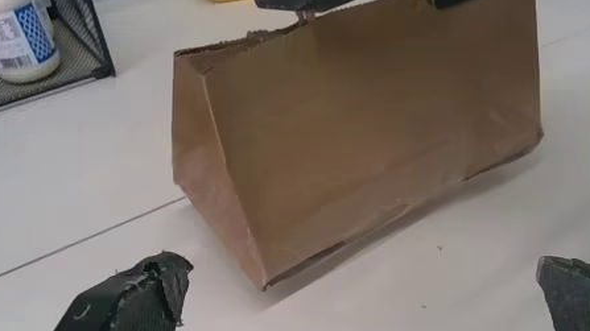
How far does the bag near (316, 131) extend at its longest?
(A) 16 cm
(B) 23 cm
(C) 11 cm
B
Guess how far the bag near (316, 131) is from the lens.
(A) 14 cm
(B) 25 cm
B
